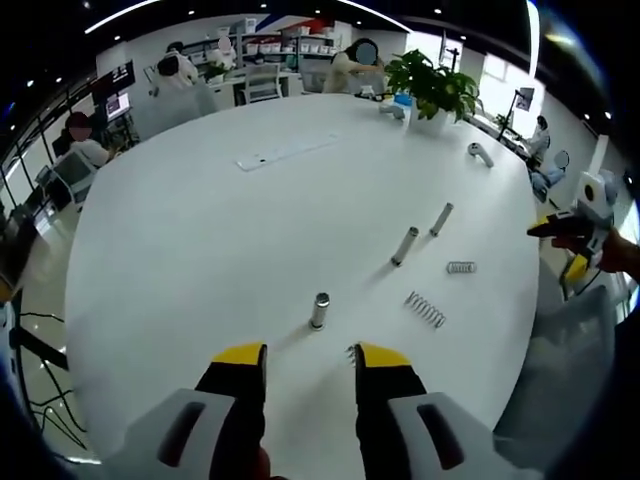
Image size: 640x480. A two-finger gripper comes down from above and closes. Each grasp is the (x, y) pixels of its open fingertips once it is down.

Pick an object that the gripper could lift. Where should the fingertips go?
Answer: [[433, 210], [449, 230]]

